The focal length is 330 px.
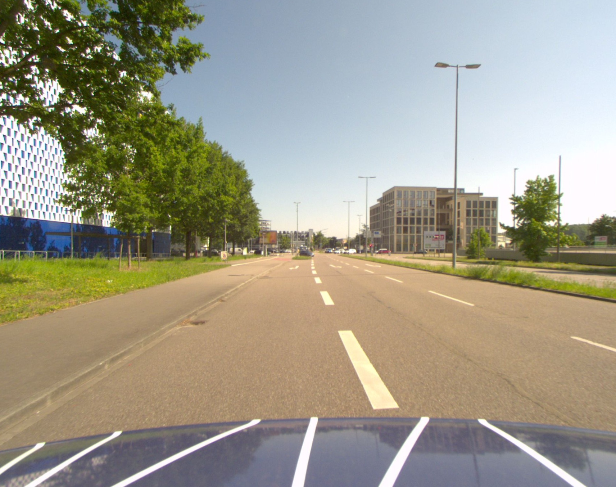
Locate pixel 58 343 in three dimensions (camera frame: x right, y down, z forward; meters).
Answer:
(-4.27, 1.73, 5.65)

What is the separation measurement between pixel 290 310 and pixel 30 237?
3408 centimetres

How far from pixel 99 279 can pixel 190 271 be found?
20.6 feet

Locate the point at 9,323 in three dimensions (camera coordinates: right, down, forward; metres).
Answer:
(-6.00, 1.61, 6.67)

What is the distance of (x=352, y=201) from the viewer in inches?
2869

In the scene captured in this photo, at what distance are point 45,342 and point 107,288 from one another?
6501mm

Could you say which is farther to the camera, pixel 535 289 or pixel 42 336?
pixel 535 289

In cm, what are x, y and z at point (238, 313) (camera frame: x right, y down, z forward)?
(-189, 191, 892)

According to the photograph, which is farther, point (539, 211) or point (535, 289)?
point (539, 211)

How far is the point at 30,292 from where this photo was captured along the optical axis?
10.4 meters

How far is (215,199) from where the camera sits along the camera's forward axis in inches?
1235

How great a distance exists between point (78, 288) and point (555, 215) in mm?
44049

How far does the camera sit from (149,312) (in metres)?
8.36

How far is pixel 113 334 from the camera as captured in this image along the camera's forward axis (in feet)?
20.6

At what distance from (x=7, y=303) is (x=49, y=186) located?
31.8m

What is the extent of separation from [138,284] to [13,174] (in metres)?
27.1

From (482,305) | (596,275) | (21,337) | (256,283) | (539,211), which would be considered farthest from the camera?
(539,211)

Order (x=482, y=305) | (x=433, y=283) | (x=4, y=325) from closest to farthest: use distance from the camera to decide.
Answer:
(x=4, y=325)
(x=482, y=305)
(x=433, y=283)

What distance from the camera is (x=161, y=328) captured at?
22.3ft

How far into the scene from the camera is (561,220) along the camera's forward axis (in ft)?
111

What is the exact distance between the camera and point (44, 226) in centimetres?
3321

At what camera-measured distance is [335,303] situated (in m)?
10.1

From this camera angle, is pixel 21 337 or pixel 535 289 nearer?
pixel 21 337
